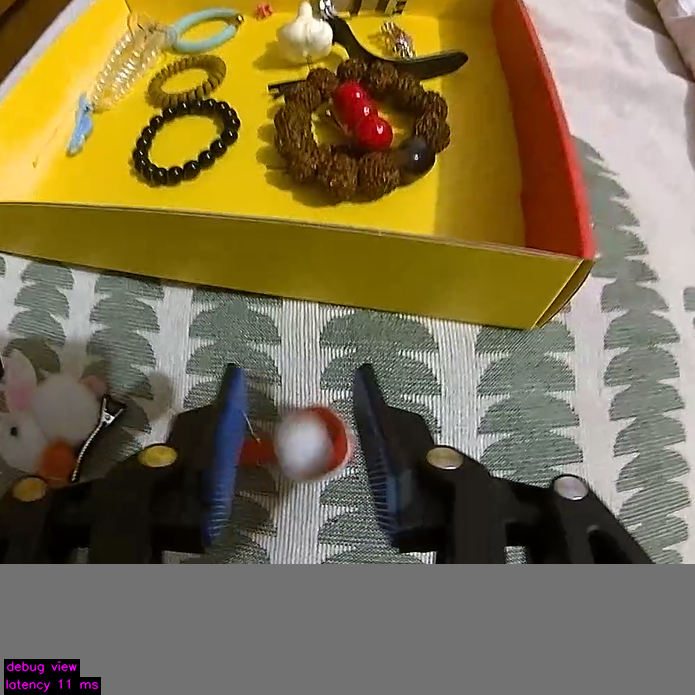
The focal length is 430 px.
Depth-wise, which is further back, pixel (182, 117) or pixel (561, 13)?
Pixel (561, 13)
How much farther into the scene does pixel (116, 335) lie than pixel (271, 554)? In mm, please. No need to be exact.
45 mm
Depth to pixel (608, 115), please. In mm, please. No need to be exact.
238 mm
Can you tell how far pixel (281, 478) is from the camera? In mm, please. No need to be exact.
161 mm
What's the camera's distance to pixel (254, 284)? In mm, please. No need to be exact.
176 mm
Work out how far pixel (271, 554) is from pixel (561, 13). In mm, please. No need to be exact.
426 mm
